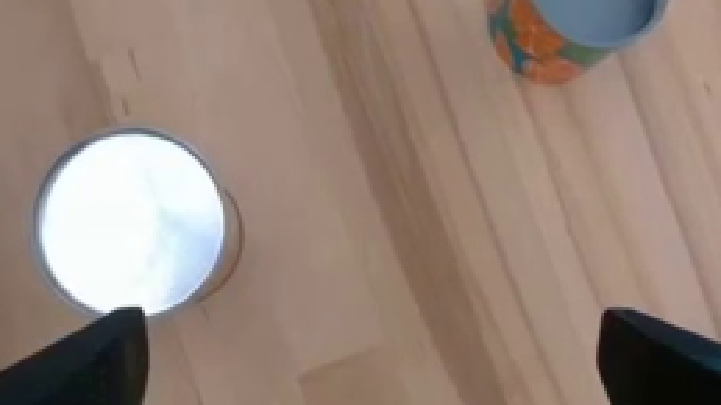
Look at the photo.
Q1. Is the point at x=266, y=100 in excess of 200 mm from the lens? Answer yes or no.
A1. Yes.

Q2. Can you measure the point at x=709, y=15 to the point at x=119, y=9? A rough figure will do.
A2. 310 mm.

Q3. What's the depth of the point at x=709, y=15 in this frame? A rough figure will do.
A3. 379 mm.

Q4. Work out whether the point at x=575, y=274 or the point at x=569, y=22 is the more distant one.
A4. The point at x=575, y=274.

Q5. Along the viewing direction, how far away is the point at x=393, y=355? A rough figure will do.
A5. 339 mm.

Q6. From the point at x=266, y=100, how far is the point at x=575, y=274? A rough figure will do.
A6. 180 mm.

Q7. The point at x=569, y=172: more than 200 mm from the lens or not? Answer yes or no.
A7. Yes.

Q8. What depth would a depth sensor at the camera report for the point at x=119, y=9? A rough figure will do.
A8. 340 mm.

